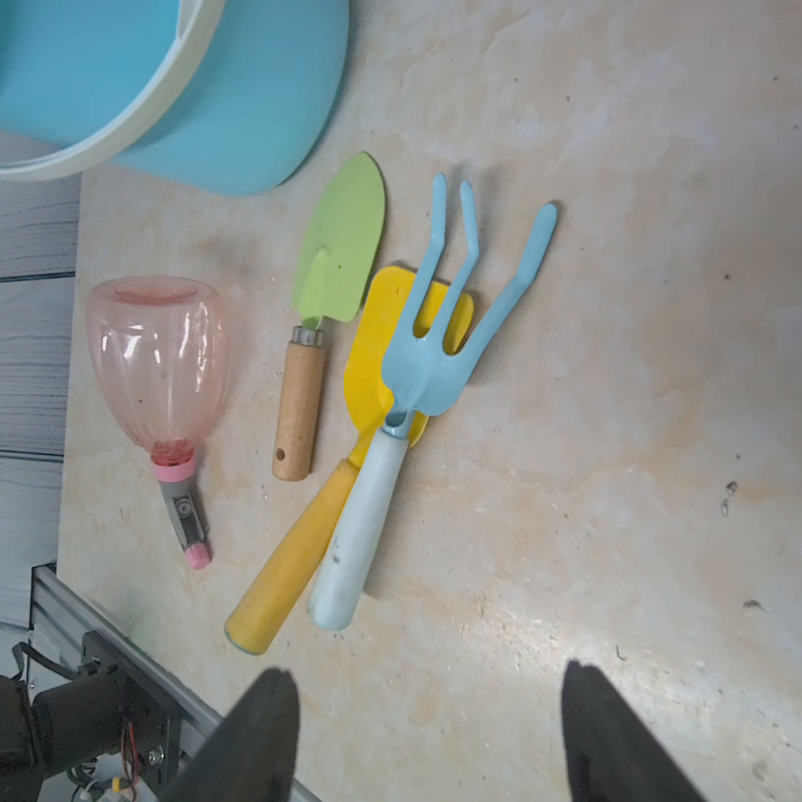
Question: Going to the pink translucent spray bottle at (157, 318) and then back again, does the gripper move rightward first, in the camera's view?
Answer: No.

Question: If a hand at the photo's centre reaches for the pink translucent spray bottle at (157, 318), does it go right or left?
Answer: Left.

